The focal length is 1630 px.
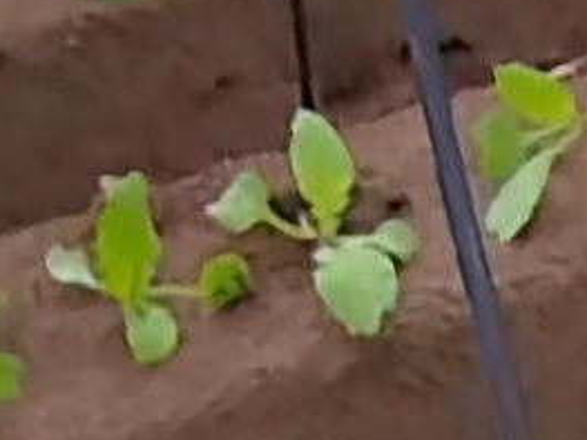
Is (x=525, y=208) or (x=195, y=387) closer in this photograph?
(x=195, y=387)

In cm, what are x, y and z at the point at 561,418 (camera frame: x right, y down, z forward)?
(12.0, 8.9, 72.1)

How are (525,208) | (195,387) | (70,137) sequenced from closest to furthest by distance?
1. (195,387)
2. (525,208)
3. (70,137)

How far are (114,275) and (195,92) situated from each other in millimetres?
429

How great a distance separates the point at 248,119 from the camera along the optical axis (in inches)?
44.58

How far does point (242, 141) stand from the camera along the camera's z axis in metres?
1.14

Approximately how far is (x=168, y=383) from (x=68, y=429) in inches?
1.81

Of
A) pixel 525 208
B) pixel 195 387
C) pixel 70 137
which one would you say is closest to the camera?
pixel 195 387

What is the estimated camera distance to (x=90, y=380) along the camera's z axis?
0.67 meters

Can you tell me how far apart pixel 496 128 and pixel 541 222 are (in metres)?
0.07

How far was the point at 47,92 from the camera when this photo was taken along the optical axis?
107.2cm

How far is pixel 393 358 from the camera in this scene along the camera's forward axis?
0.69 metres

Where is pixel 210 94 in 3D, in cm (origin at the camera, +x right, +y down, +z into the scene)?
(-5.5, -8.4, 111.5)

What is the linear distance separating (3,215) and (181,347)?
1.350ft

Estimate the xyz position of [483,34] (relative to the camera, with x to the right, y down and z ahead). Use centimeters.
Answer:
(14.2, -13.9, 121.7)

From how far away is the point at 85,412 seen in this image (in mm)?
653

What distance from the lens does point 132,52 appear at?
1.09 m

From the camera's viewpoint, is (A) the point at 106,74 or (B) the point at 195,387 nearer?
(B) the point at 195,387

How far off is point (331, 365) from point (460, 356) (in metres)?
0.06

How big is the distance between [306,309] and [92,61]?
1.390 ft

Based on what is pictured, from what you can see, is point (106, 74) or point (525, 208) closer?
point (525, 208)

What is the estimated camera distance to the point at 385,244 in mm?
743

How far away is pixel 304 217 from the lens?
29.67 inches
